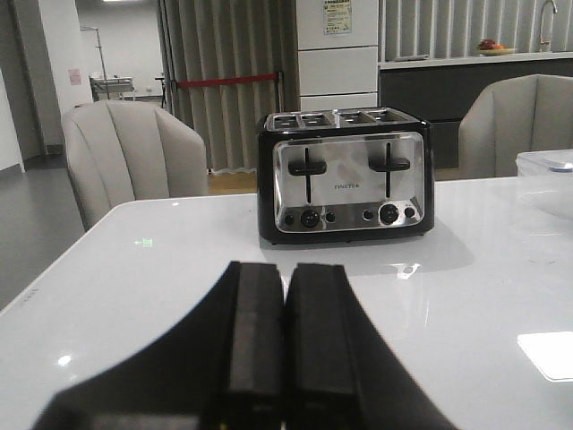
the spot at pixel [160, 284] distance to camera:
57.3 centimeters
more distant of the spot at pixel [234, 397] / the spot at pixel [155, 115]:
the spot at pixel [155, 115]
camera range to the spot at pixel [418, 270]:
56.7 centimeters
depth of the spot at pixel [80, 369]:
41.9 centimeters
camera distance difference the spot at pixel [407, 224] vs the spot at pixel [275, 293]:
53.7 centimeters
